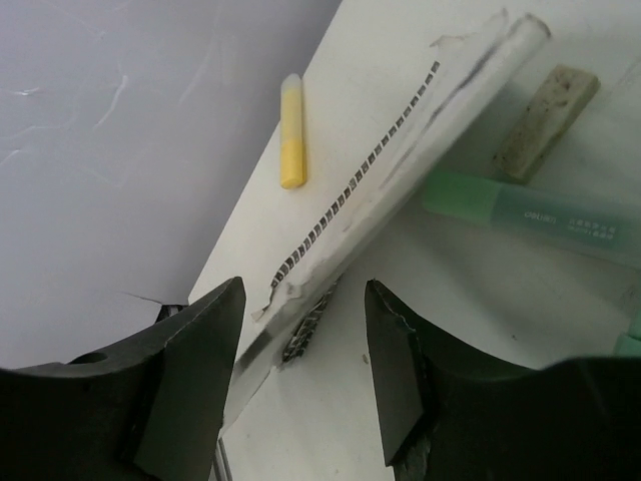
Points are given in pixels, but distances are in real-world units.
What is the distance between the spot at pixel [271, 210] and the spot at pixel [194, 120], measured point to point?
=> about 12.2 cm
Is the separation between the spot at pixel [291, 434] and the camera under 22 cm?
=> no
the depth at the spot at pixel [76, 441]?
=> about 5.5 cm
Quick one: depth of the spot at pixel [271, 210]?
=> about 38.6 cm
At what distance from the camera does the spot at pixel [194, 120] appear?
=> about 39.5 cm
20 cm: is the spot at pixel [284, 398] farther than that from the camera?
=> yes
